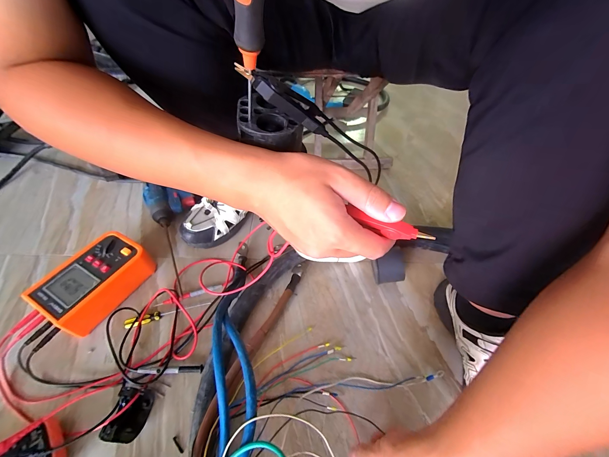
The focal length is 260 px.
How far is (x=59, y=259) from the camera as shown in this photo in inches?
20.53

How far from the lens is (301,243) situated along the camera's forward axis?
214 millimetres

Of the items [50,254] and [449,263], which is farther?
[50,254]

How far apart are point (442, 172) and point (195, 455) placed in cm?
80.3

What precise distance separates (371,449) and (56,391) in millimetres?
448

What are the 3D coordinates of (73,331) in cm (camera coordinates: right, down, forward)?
(-36.2, 16.1, 40.2)

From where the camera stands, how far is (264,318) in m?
0.455

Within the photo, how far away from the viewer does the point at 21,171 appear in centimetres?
69.8

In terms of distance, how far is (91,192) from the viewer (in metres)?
0.646

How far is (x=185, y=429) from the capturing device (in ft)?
1.153

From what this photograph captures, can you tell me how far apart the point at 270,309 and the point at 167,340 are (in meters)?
0.174

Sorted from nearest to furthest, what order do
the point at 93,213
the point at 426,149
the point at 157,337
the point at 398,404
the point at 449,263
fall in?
1. the point at 449,263
2. the point at 398,404
3. the point at 157,337
4. the point at 93,213
5. the point at 426,149

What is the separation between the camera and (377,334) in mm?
438

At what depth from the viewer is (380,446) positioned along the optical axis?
0.893ft

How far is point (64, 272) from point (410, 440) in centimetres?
55.7

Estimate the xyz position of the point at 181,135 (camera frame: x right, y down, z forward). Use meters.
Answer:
(-0.097, -0.073, 0.202)

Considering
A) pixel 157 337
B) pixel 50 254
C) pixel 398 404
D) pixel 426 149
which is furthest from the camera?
pixel 426 149

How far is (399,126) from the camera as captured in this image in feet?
2.975

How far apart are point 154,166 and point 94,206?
556 millimetres

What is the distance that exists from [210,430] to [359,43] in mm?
542

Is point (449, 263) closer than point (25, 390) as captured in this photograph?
Yes

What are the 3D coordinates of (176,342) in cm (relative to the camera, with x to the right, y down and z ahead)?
(-20.8, 18.6, 41.8)

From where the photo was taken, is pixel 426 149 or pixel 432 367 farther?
pixel 426 149
